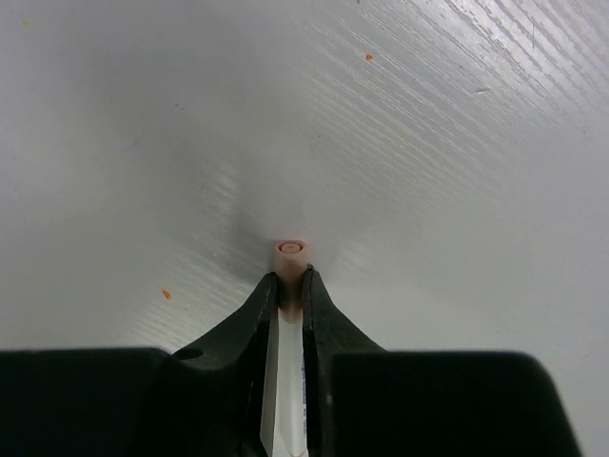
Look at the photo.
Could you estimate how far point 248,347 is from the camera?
0.077 meters.

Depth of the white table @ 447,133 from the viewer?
0.125 meters.

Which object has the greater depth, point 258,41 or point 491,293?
Point 491,293.

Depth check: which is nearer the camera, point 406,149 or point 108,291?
Point 406,149.

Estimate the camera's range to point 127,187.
0.131 meters.

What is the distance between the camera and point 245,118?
0.121 meters.

